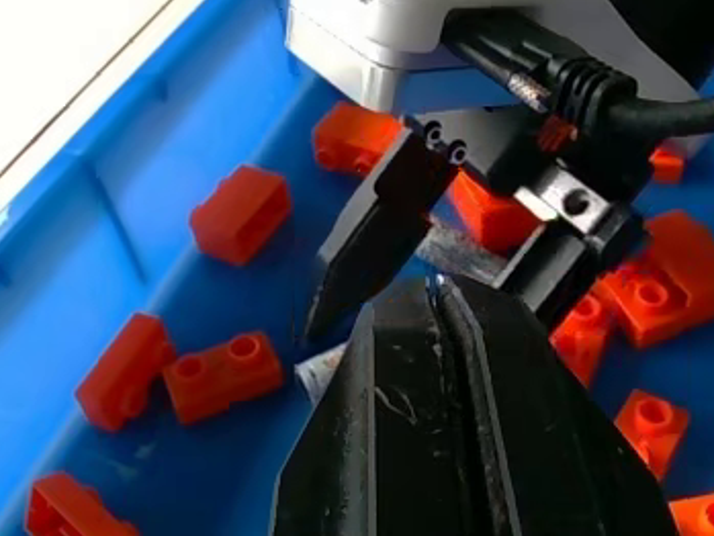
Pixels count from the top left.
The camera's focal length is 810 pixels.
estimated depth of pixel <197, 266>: 27 cm
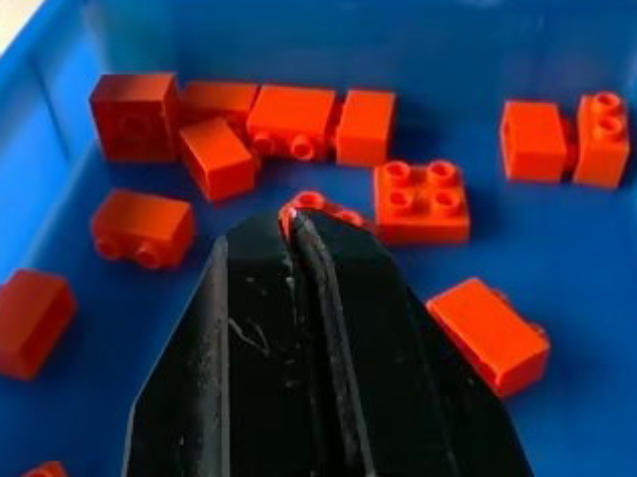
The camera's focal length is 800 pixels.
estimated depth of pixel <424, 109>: 33 cm
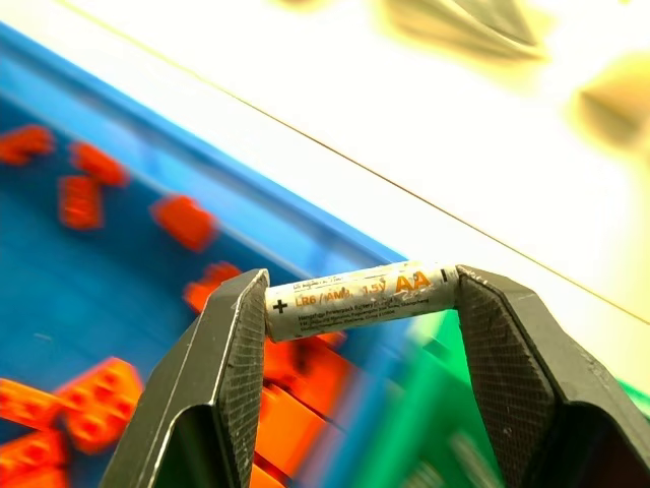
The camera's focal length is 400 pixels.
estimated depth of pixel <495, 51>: 40 cm
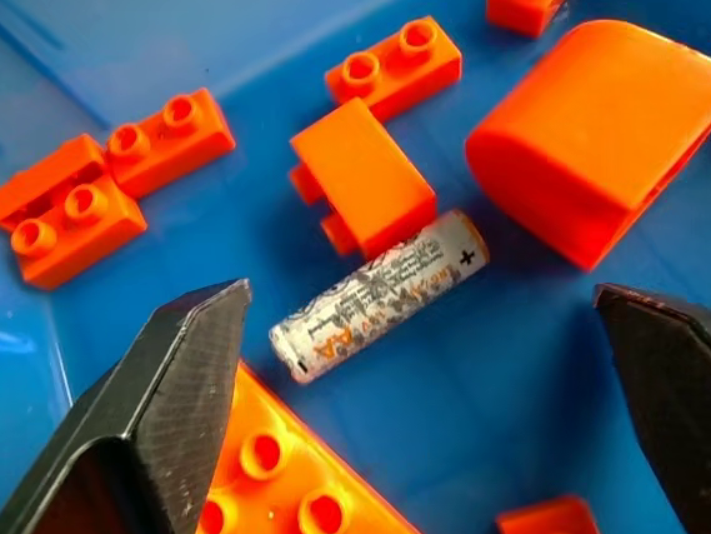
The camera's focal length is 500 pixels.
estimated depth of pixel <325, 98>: 14 cm
